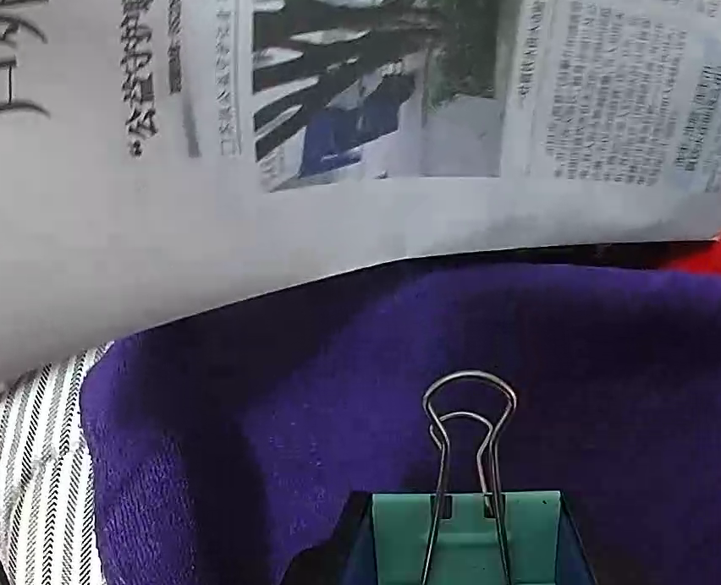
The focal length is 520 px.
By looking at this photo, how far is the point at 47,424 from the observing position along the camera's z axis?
0.523ft

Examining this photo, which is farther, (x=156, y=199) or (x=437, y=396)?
(x=437, y=396)

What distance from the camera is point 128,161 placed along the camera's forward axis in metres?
0.091

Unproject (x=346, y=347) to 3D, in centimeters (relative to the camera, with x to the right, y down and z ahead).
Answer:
(-0.4, 1.6, 14.9)

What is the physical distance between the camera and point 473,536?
0.101 meters

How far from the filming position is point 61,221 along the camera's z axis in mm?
81

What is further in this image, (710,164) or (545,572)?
(710,164)

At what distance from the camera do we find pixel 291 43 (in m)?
0.102

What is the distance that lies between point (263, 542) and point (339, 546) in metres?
0.045

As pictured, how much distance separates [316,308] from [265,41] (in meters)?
0.074

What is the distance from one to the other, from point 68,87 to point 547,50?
0.341ft

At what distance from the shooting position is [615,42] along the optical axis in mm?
109

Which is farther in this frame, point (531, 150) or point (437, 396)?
point (437, 396)

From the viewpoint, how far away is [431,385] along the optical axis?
0.149 m

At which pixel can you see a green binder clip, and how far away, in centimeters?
(465, 549), 10.0 centimeters

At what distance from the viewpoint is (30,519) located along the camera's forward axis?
13.7 cm

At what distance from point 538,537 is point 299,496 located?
0.066m

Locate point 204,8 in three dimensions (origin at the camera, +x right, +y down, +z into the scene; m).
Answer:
(-0.035, -0.059, 0.093)

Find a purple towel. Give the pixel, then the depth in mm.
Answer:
(643,379), 154 mm
